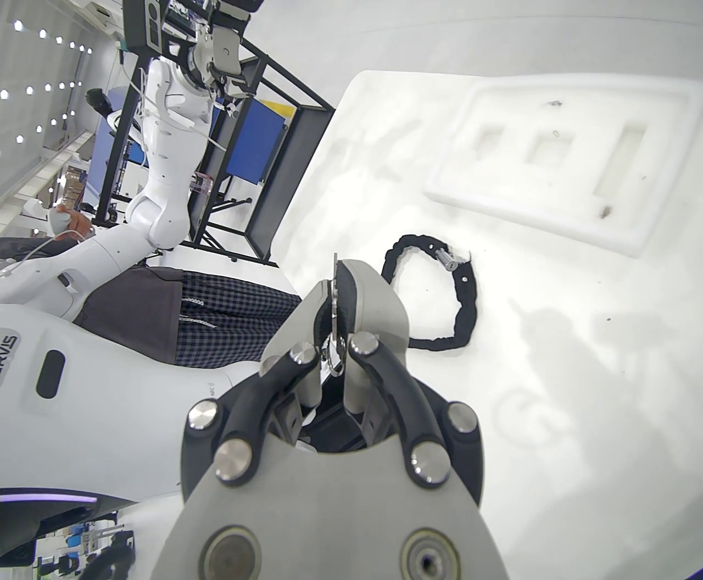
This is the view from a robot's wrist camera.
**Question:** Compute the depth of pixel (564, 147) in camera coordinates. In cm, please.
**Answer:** 33.3 cm

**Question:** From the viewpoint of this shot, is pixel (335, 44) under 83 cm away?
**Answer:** nope

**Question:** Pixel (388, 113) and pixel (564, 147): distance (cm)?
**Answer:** 40.5 cm

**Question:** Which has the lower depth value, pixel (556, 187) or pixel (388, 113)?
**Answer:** pixel (556, 187)

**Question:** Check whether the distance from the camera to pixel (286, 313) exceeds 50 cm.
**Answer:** yep

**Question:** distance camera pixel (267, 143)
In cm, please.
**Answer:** 208.5 cm

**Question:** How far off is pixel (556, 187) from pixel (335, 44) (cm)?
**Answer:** 249.0 cm

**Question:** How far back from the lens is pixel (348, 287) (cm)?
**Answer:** 11.1 cm

